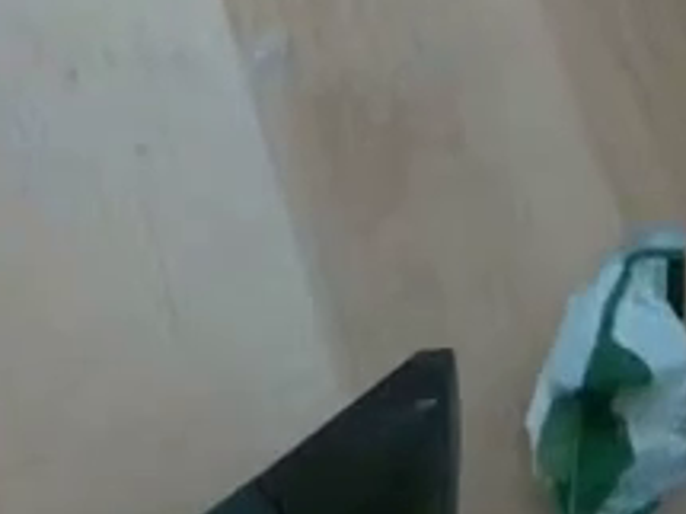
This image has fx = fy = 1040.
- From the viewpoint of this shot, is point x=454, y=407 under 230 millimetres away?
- yes
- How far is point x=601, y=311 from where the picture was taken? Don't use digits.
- one hundred sixteen millimetres
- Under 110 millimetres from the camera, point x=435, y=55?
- no
